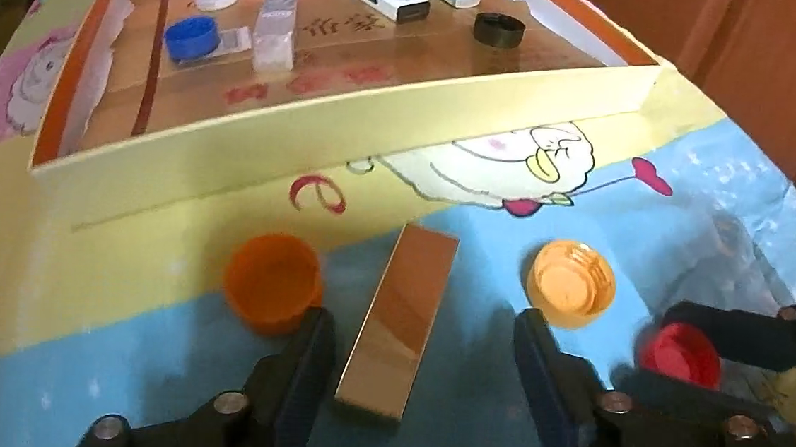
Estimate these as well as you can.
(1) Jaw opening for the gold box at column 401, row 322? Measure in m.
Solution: 0.02
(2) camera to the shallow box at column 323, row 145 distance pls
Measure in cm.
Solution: 16
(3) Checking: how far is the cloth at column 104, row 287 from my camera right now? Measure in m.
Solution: 0.12
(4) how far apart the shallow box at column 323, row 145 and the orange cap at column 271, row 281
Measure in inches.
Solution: 2
